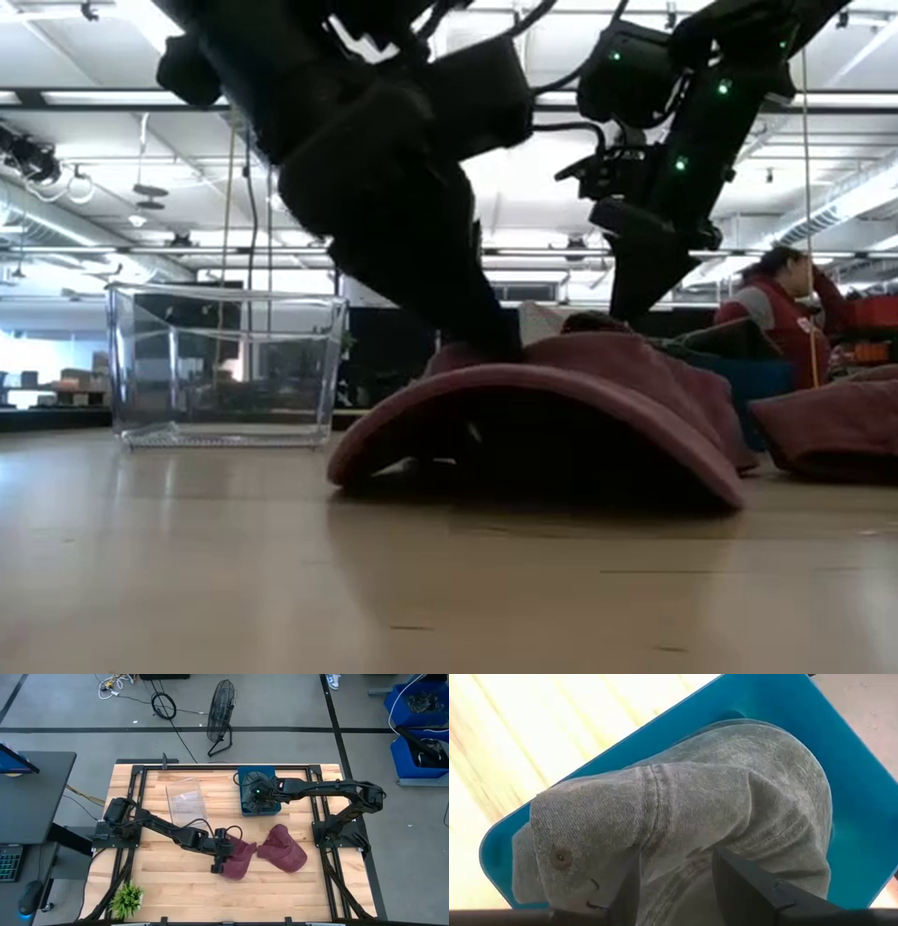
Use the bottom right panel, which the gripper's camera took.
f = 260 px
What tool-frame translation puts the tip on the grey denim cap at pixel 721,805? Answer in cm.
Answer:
Right: 2.0 cm; up: 1.7 cm; forward: 1.7 cm.
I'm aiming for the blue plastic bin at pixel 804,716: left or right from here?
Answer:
Right.
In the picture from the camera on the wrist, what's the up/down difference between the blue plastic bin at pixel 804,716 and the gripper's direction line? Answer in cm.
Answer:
Up: 5.6 cm.
